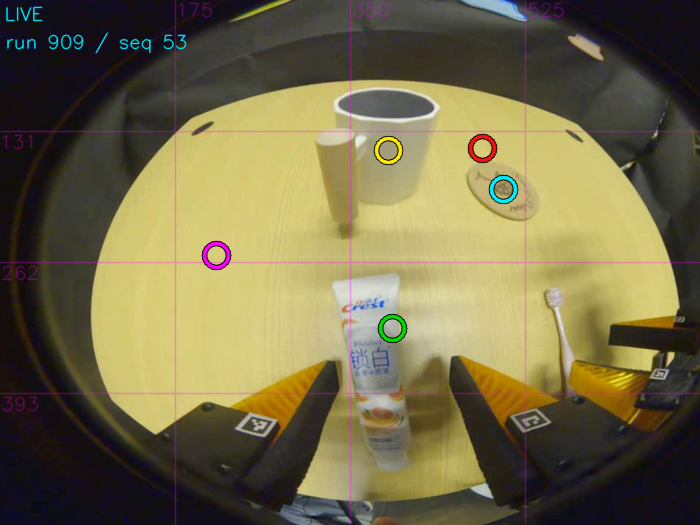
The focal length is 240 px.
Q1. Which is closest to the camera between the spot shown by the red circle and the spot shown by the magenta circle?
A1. The spot shown by the magenta circle

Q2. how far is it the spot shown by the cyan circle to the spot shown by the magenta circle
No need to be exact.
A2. 314 mm

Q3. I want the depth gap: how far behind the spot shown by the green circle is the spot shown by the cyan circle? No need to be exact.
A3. 58 mm

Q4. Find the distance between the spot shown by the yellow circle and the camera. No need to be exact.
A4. 148 mm

